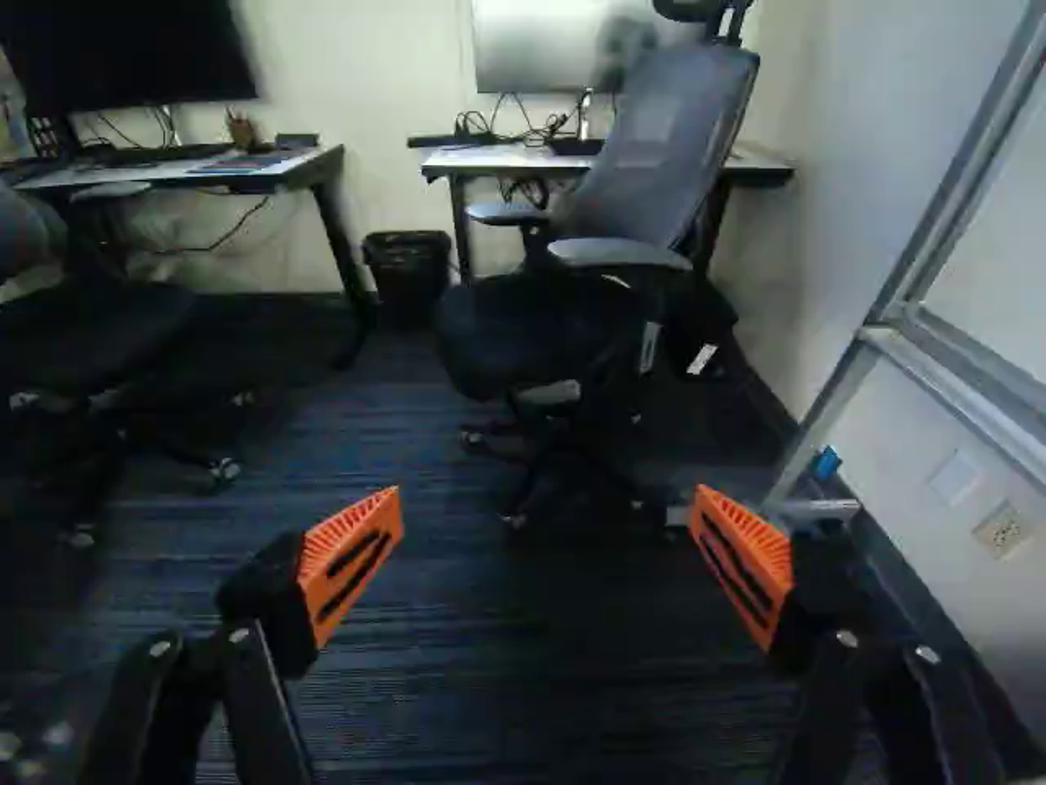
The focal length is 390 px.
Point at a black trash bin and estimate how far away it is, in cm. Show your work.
Pixel: (409, 262)
Endpoints: (406, 231), (406, 327)
Apparent size = 327 - 231 = 96 px
Actual size ≈ 43.9 cm
Distance = focal length × actual size / apparent size = 390 × 43.9 / 96 = 178.3 cm
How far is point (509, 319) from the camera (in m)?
0.913
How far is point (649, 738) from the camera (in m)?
0.755
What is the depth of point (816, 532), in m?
1.122
